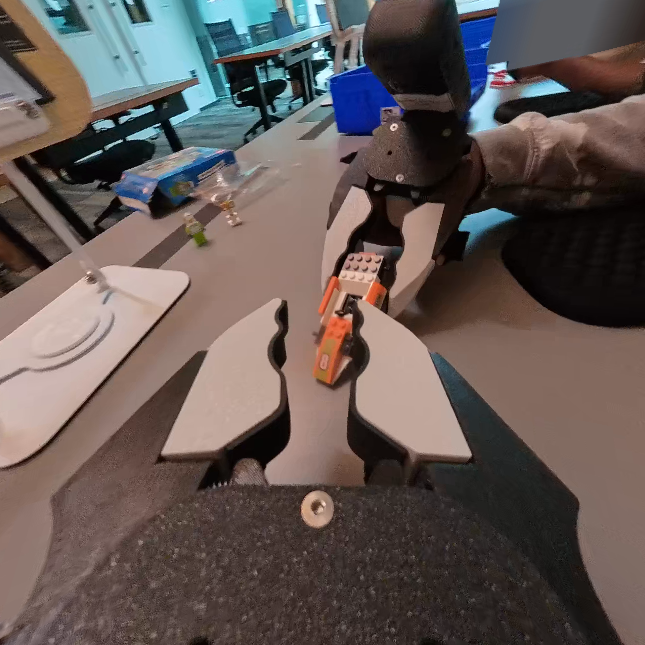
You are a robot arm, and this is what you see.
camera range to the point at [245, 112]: 444 cm
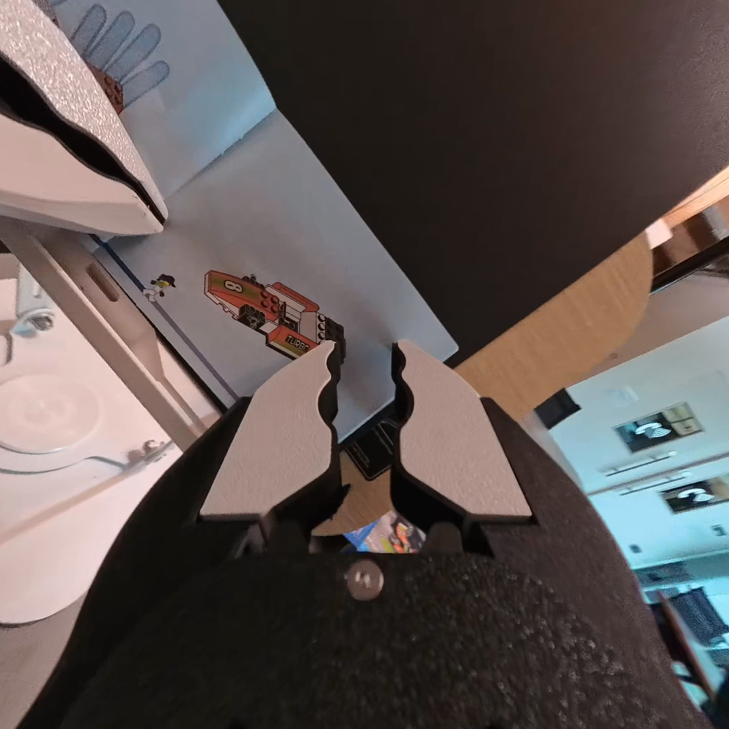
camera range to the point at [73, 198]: 10 cm
